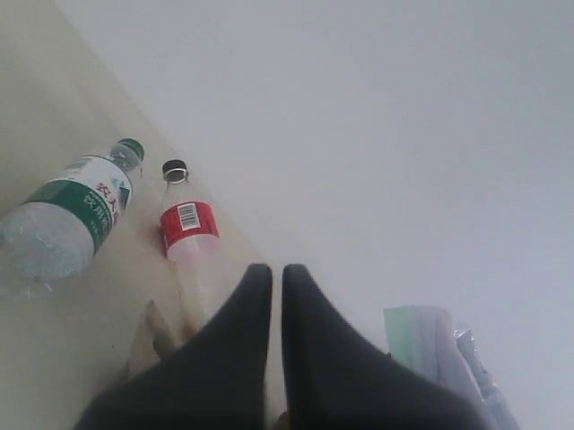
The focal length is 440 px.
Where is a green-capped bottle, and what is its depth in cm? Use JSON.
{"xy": [67, 219], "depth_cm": 30.8}
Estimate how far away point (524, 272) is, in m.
0.762
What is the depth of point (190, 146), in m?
0.691
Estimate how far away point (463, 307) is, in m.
0.814
